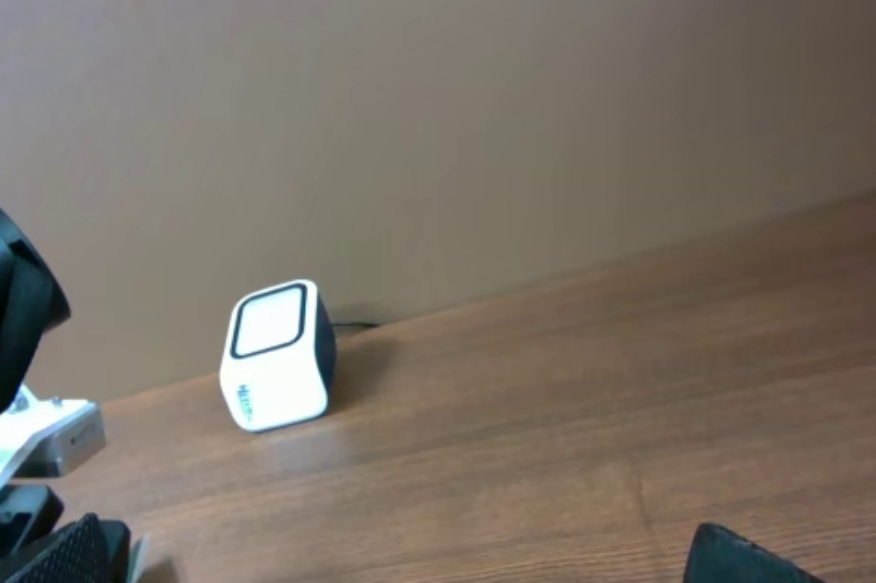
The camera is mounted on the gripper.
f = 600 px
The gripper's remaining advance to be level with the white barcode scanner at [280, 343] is 0.394 m.
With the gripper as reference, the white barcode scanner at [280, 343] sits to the left.
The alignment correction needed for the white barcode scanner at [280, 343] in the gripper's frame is 0.102 m left and 0.153 m down.
